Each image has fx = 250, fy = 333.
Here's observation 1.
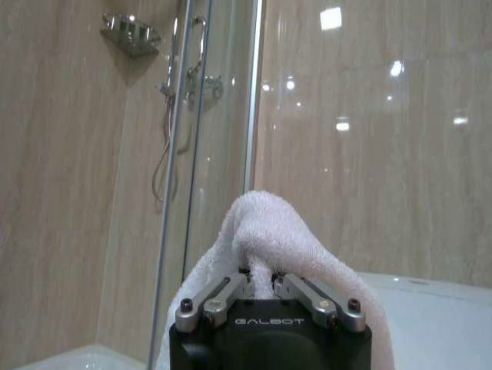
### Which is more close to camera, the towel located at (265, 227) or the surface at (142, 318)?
The towel located at (265, 227).

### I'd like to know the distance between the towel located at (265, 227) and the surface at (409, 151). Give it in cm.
About 92.6 cm.

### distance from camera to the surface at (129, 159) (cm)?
About 146.7 cm.

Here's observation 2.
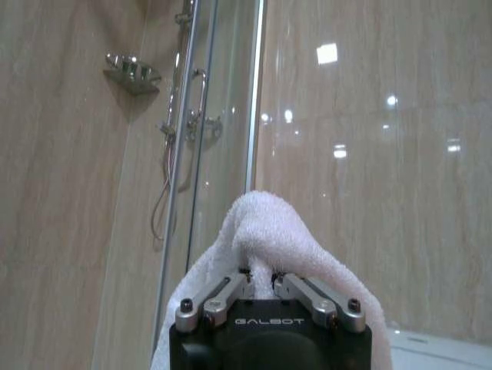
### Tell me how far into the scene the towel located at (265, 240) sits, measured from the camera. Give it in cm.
About 18.0 cm.

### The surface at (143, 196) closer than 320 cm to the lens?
Yes.

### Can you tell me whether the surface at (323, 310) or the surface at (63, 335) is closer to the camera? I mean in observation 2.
The surface at (323, 310).

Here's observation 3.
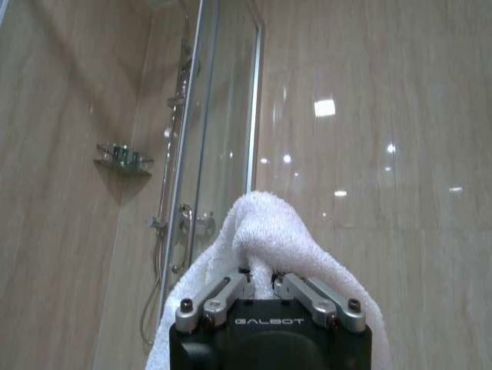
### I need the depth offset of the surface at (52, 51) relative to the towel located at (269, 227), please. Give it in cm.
About 104.0 cm.

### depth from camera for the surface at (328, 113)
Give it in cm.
About 111.8 cm.

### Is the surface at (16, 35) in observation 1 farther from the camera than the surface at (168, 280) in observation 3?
Yes.

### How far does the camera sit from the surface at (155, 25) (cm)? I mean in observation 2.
About 163.9 cm.

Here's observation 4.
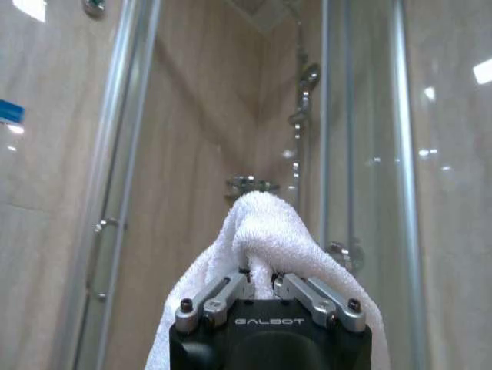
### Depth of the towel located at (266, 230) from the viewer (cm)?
About 18.3 cm.

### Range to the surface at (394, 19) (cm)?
About 98.1 cm.

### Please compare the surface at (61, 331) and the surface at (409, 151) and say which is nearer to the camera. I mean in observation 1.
The surface at (409, 151).

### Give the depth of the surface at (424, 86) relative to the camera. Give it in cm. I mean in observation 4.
About 88.8 cm.

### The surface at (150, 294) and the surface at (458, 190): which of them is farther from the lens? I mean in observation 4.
The surface at (150, 294).

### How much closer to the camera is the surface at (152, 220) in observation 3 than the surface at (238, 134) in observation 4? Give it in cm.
25.9 cm.

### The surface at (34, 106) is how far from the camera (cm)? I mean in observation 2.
About 114.8 cm.

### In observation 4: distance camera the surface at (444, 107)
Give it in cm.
About 83.2 cm.

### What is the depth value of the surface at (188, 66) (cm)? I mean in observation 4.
About 138.0 cm.

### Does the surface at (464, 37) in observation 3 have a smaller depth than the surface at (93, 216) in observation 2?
Yes.

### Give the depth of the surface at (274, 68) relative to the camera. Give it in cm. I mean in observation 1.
About 118.2 cm.

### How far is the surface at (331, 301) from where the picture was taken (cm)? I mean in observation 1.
About 13.4 cm.

